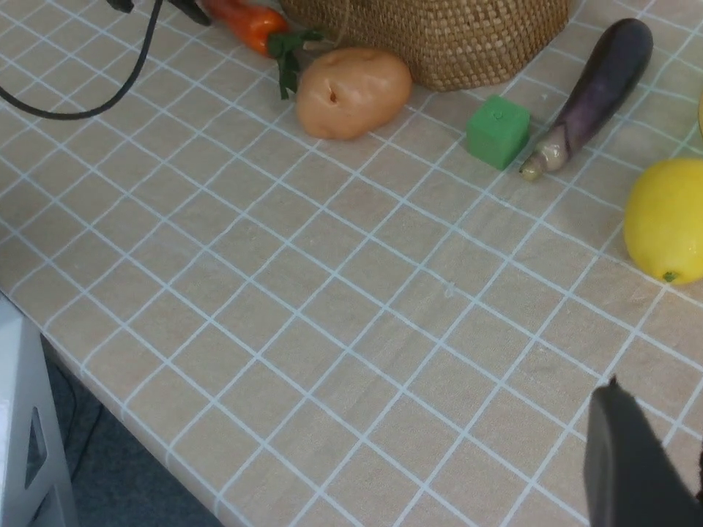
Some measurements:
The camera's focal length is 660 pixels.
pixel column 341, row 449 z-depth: 16.2 in
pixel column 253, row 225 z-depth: 20.7 in
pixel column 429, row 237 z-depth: 19.2 in
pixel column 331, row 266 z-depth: 19.3 in
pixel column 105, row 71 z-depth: 26.2 in
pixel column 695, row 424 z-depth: 14.7 in
